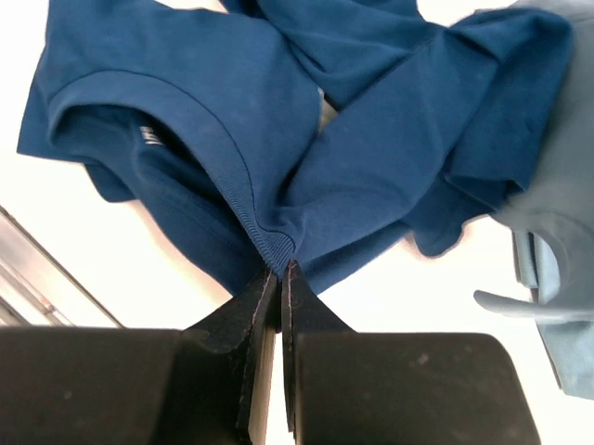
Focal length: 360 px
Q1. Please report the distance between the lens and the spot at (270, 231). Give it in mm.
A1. The depth is 143 mm.

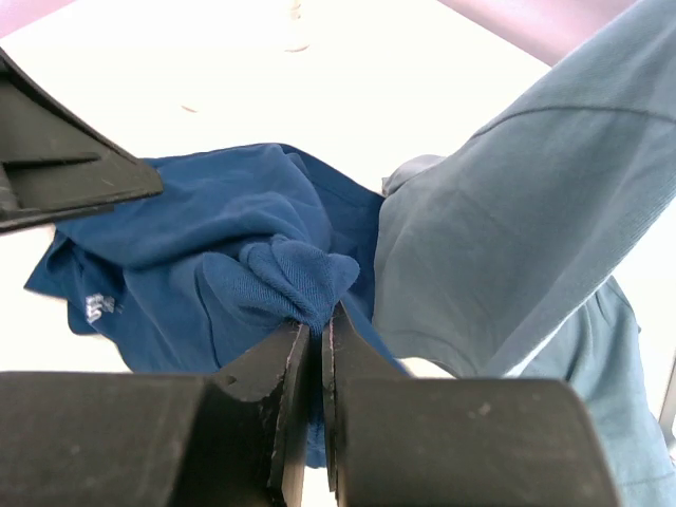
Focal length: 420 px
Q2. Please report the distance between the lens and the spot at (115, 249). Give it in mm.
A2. The depth is 265 mm.

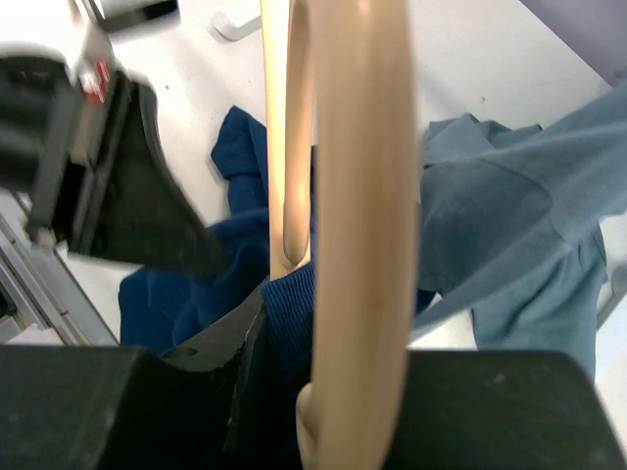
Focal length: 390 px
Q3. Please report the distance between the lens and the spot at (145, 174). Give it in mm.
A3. The depth is 203 mm.

